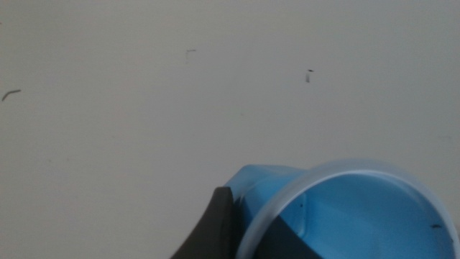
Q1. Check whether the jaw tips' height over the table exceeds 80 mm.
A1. yes

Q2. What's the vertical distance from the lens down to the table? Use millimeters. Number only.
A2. 286

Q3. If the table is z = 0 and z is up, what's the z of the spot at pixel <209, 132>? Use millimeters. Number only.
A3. 0

